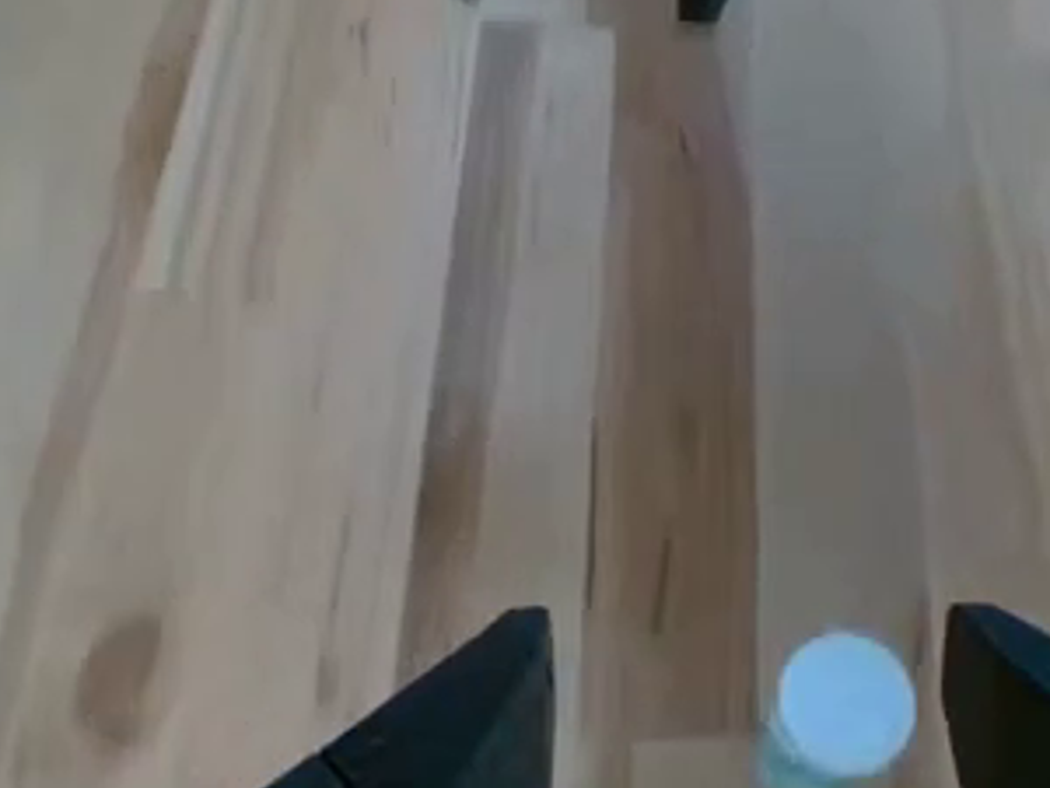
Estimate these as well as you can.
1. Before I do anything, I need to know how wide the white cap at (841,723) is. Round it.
about 1 inch
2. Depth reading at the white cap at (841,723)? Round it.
about 8 inches
